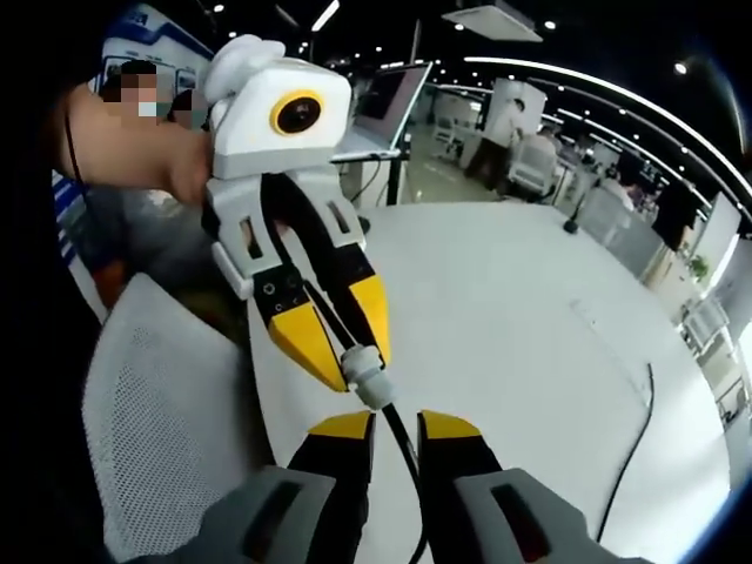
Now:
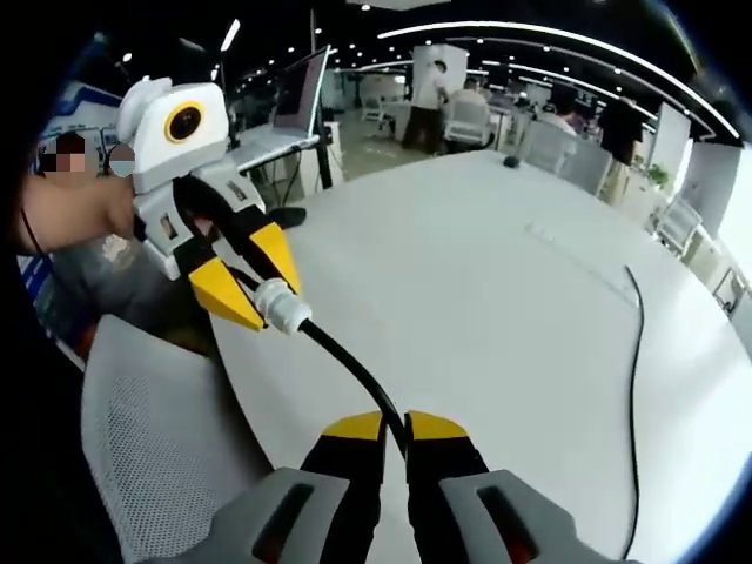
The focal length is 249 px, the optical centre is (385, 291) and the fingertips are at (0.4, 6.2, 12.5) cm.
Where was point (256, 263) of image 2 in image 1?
[349, 319]
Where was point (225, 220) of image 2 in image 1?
[319, 250]
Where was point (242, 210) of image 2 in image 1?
[343, 247]
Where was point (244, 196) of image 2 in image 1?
[347, 228]
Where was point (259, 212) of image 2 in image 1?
[360, 253]
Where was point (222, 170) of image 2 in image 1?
[323, 182]
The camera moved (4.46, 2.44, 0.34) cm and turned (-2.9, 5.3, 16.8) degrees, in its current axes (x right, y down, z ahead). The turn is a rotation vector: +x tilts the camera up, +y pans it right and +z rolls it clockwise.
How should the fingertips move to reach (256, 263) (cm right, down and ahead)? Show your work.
In image 1: (349, 319)
Lens distortion: too large to triangulate
Depth by eye ~ 13.4 cm
Right of the camera ~ -7.7 cm
Down from the camera ~ -1.7 cm
Offset = (right, down, depth) - fingertips = (-7.7, -1.7, 13.4) - (0.4, 6.2, 12.5) = (-8.1, -7.9, 0.9) cm
Would closing now pinch that exact spot? no
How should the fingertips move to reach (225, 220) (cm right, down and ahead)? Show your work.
In image 1: (319, 250)
Lens distortion: too large to triangulate
Depth by eye ~ 13.2 cm
Right of the camera ~ -10.4 cm
Down from the camera ~ -4.6 cm
Offset = (right, down, depth) - fingertips = (-10.4, -4.6, 13.2) - (0.4, 6.2, 12.5) = (-10.8, -10.8, 0.7) cm
Would closing now pinch that exact spot? no
